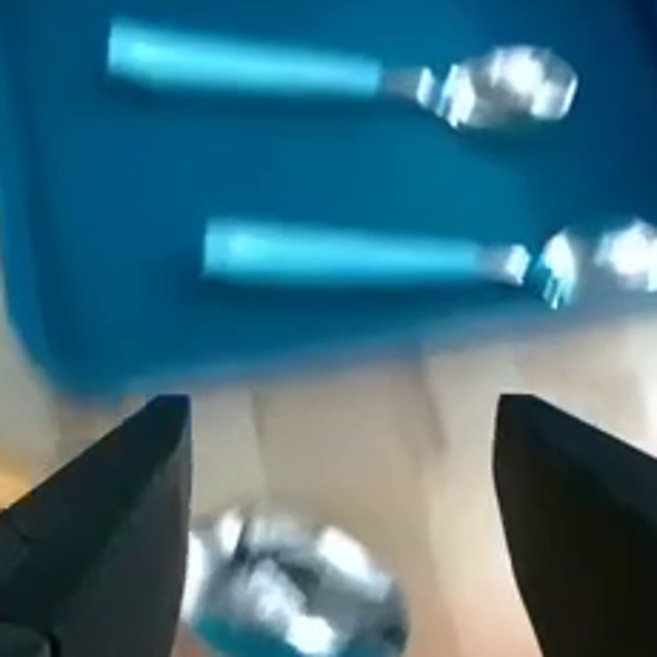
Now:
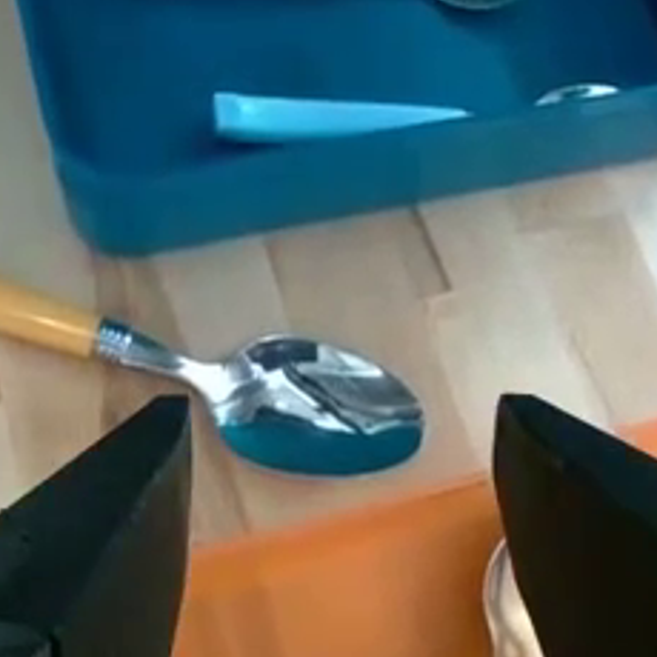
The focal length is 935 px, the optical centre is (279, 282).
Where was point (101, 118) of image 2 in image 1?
[78, 240]
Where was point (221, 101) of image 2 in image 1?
[212, 237]
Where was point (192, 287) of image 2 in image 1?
hidden
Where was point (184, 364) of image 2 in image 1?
hidden
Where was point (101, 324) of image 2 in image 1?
hidden
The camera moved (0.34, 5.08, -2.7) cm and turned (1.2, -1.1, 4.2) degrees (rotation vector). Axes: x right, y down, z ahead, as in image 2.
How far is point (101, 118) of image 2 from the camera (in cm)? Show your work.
In image 1: (78, 240)
Lens distortion: small
Without the rotation = (78, 240) rotated by (-1.2, 1.1, -4.2) degrees = (95, 274)
Parallax in y = 274 - 118 = 156 px
Pixels from centre = 274 - 282 = -8 px
Depth = (focal length * move down - pixels from centre * move ahead) / parallax = (935 * 5.08 - (-8) * (-2.7)) / 156 = (4749.8 - 21.6) / 156 = 4728.2 / 156 = 30.3 cm
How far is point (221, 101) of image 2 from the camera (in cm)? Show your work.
In image 1: (212, 237)
Lens distortion: small
Without the rotation = (212, 237) rotated by (-1.2, 1.1, -4.2) degrees = (228, 261)
Parallax in y = 261 - 101 = 160 px
Pixels from centre = 261 - 282 = -21 px
Depth = (focal length * move down - pixels from centre * move ahead) / parallax = (935 * 5.08 - (-21) * (-2.7)) / 160 = (4749.8 - 56.7) / 160 = 4693.1 / 160 = 29.3 cm
